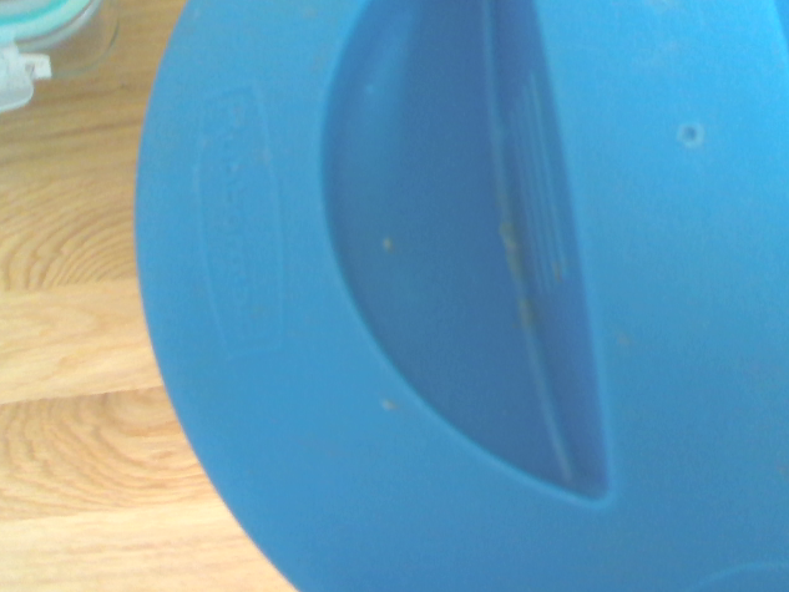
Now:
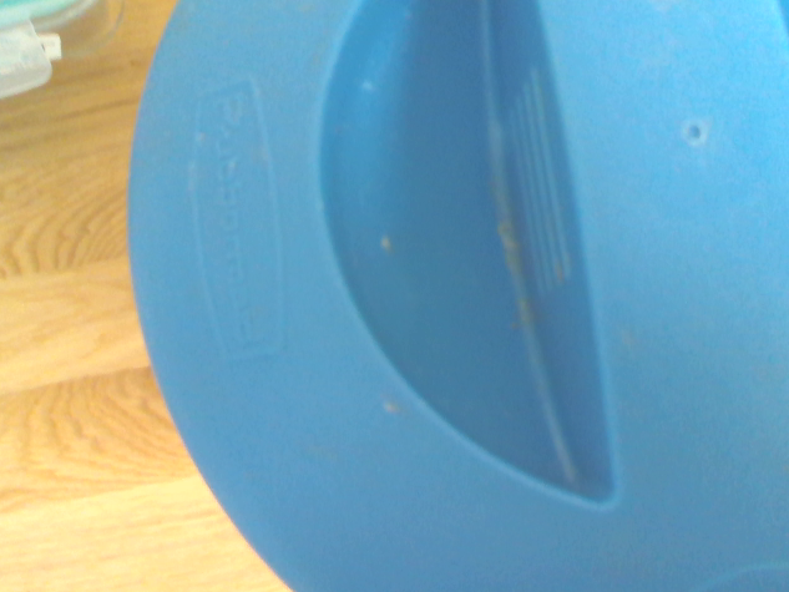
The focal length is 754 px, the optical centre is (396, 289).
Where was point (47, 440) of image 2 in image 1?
[0, 459]
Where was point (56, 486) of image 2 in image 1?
[4, 506]
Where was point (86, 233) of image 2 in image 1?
[59, 254]
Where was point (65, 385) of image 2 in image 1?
[22, 405]
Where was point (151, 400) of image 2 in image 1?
[104, 428]
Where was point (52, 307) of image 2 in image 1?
[18, 325]
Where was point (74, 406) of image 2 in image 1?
[29, 427]
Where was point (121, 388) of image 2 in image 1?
[76, 413]
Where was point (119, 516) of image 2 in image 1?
[61, 542]
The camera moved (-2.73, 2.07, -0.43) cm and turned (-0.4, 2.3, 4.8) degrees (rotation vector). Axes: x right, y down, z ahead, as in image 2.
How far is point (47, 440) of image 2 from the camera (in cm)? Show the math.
In image 1: (0, 459)
Lens distortion: small
With the camera's turn undone = (0, 459) rotated by (0.4, -2.3, -4.8) degrees = (-23, 492)
Disparity in x = -23 - 47 = -70 px
Pixels from centre = -23 - 396 = -419 px
Depth = (focal length * move right - pixels from centre * move ahead) / disparity = (754 * (-2.73) - (-419) * (-0.43)) / (-70) = (-2058.42 - 180.17) / (-70) = -2238.59 / (-70) = 32.0 cm
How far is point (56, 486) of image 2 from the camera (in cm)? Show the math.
In image 1: (4, 506)
Lens distortion: small
With the camera's turn undone = (4, 506) rotated by (0.4, -2.3, -4.8) degrees = (-14, 539)
Disparity in x = -14 - 56 = -70 px
Pixels from centre = -14 - 396 = -410 px
Depth = (focal length * move right - pixels from centre * move ahead) / disparity = (754 * (-2.73) - (-410) * (-0.43)) / (-70) = (-2058.42 - 176.3) / (-70) = -2234.72 / (-70) = 31.9 cm
